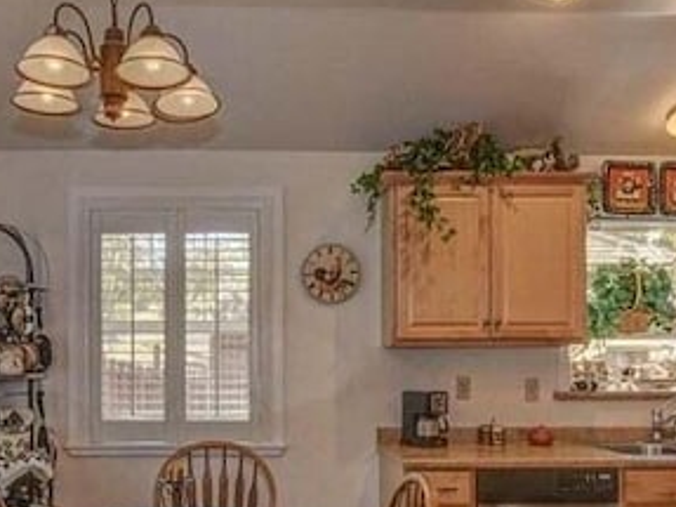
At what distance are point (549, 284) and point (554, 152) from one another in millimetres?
658

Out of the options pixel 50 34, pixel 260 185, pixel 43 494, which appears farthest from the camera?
pixel 260 185

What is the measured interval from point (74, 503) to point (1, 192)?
5.49ft

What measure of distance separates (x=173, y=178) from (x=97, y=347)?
0.98 meters

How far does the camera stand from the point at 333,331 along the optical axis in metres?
4.61

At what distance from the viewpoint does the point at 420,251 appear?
4332 mm

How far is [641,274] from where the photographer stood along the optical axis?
4882 millimetres

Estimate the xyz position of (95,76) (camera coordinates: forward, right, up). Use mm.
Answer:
(2598, -723, 519)

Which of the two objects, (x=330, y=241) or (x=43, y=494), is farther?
(x=330, y=241)

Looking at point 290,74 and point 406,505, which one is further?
point 290,74

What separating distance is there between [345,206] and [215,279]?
79 centimetres

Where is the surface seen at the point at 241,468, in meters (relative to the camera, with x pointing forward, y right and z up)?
(3.58, -0.41, -0.90)

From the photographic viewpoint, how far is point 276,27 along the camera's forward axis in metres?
3.93

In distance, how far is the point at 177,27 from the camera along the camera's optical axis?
12.7ft

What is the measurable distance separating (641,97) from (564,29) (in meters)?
0.70

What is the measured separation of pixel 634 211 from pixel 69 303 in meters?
3.02

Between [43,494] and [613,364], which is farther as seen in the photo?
[613,364]

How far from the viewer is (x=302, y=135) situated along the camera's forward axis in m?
4.57

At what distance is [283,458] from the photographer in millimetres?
4498

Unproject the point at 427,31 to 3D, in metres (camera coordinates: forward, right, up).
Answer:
(4.02, 0.38, 0.96)

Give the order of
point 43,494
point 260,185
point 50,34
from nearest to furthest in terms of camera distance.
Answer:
point 50,34, point 43,494, point 260,185

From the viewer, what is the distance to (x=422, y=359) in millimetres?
4646

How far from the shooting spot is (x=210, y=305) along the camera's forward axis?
14.9 ft
